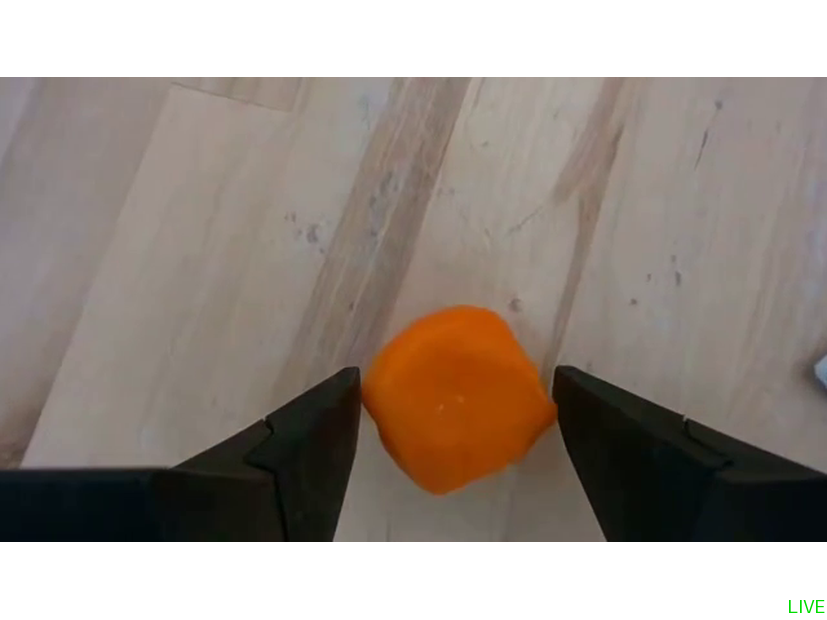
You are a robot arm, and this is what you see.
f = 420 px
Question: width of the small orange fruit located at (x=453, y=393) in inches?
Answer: About 1.4 in.

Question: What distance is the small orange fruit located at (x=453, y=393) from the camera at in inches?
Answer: About 3.3 in.

